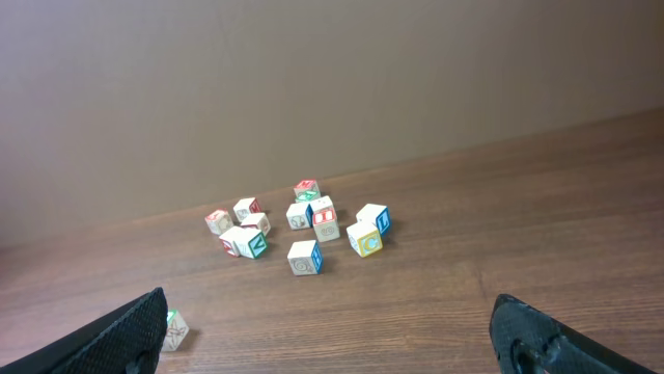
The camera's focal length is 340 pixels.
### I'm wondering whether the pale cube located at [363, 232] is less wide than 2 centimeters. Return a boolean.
false

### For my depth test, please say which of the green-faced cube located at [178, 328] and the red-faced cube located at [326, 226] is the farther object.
red-faced cube

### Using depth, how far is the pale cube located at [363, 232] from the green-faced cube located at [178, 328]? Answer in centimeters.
23.2

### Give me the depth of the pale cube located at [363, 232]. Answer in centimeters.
40.1

